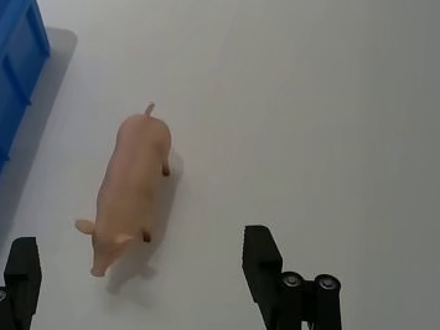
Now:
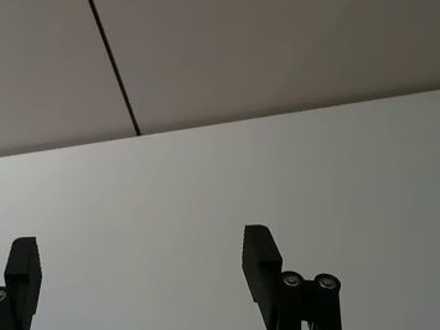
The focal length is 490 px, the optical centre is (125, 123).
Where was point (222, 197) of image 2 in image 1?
out of view
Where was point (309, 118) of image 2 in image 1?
out of view
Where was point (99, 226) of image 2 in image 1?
out of view
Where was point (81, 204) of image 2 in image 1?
out of view
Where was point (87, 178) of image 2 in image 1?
out of view
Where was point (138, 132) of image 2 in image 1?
out of view
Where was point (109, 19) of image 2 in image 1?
out of view
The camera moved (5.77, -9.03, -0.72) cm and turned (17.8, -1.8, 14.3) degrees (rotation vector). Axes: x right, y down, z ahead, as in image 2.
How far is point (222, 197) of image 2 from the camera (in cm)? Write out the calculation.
In image 1: out of view, so can't triangulate
Estimated depth ≈ 42.2 cm
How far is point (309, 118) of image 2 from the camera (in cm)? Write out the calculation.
In image 1: out of view, so can't triangulate
Estimated depth ≈ 46.1 cm
